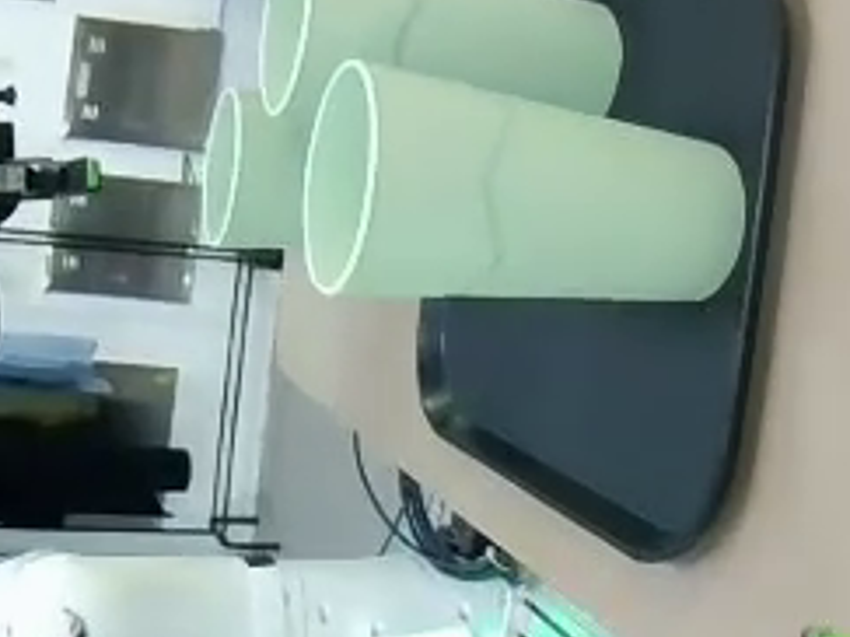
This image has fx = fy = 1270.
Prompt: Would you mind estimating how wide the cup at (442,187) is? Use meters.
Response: 0.070 m.

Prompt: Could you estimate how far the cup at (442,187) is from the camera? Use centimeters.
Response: 43.2 cm.

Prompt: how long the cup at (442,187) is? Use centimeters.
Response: 17.3 cm.

